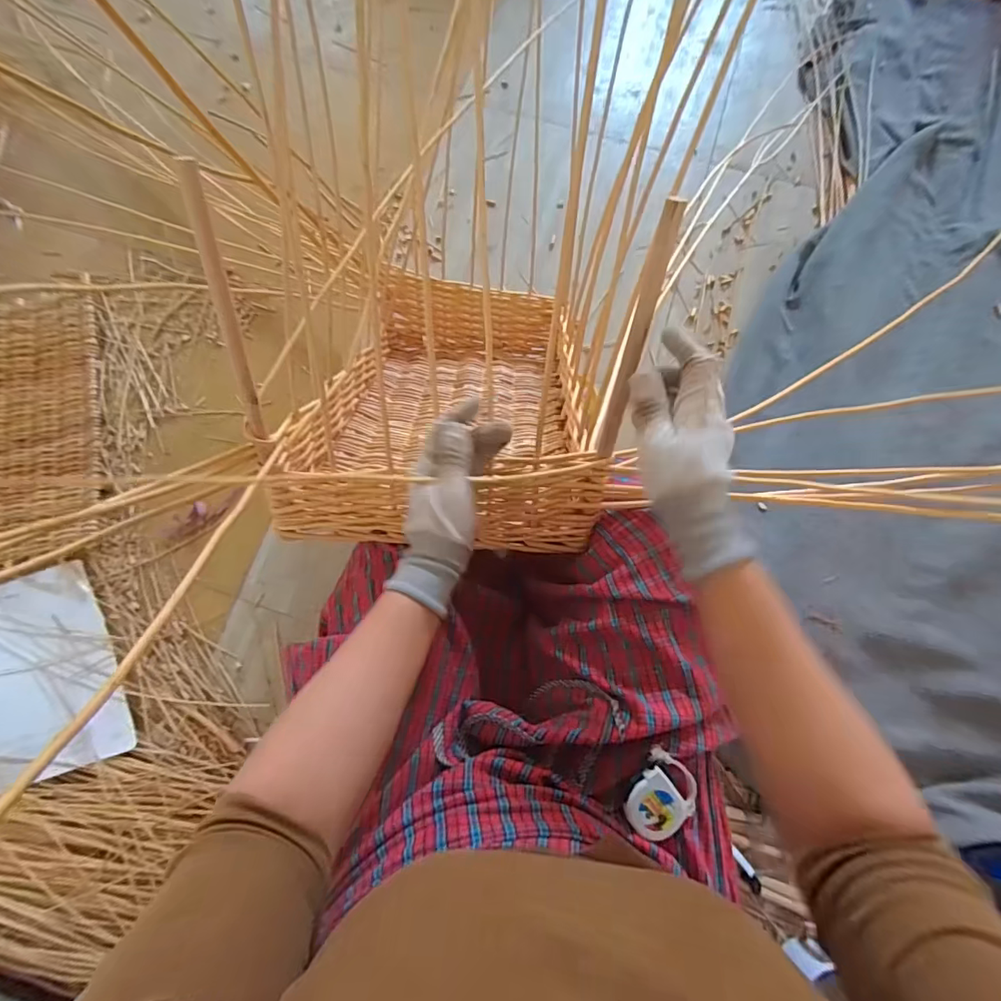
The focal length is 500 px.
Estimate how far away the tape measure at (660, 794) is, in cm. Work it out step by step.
Edges: (681, 762), (642, 838)
Real size ≈ 7.7 cm
Size in pixels = √((681 - 642)² + (838 - 762)²) = 85 px
Depth = focal length · real size / size in pixels = 500 · 7.7 / 85 = 45.3 cm
